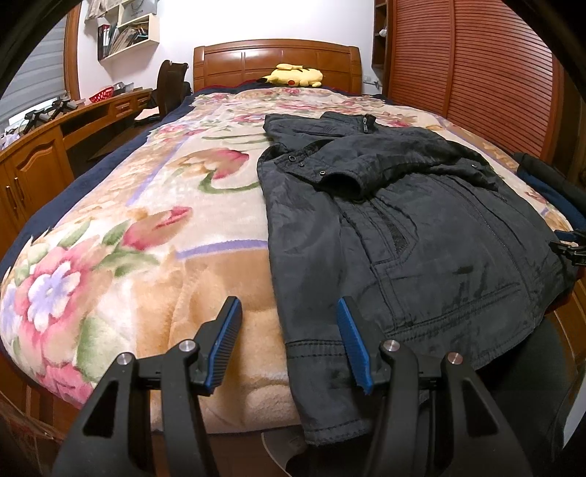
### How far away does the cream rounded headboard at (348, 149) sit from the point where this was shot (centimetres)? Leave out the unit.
can't see any cream rounded headboard

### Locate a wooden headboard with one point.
(279, 58)

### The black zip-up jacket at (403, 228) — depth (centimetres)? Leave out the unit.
18.0

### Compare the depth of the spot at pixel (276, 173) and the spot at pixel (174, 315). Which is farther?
spot at pixel (276, 173)

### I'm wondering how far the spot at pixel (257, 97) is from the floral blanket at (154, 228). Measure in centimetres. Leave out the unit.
138.5

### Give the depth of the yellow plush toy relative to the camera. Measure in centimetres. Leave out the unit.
133.4

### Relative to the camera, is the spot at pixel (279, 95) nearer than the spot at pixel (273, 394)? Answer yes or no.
no

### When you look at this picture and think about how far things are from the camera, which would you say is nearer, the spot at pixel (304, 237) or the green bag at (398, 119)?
can't see any green bag

